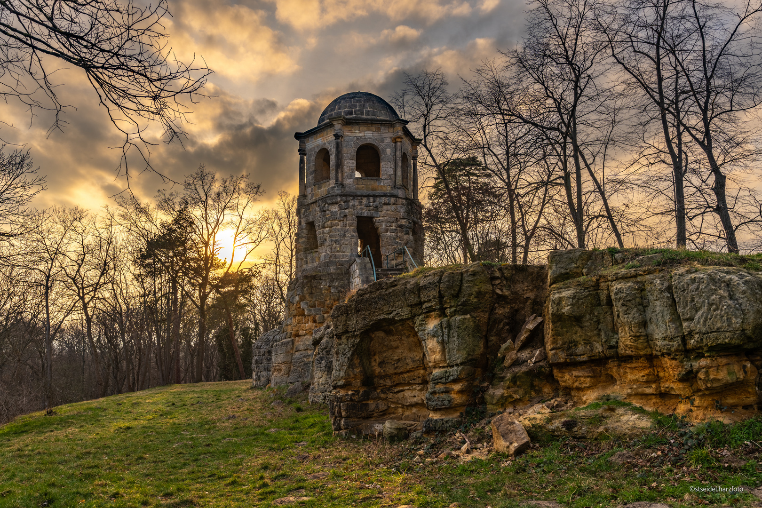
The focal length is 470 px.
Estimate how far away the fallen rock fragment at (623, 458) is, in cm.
628.5
